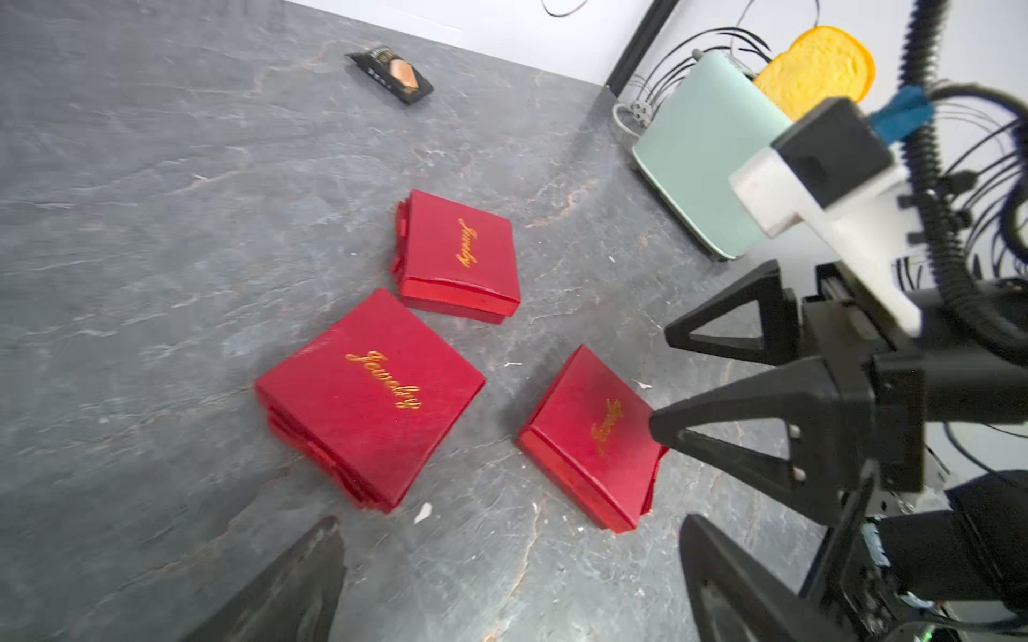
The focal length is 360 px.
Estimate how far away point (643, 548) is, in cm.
24.8
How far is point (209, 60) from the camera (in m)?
0.303
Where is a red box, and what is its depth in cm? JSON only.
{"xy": [365, 399], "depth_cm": 18.2}
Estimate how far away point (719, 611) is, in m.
0.079
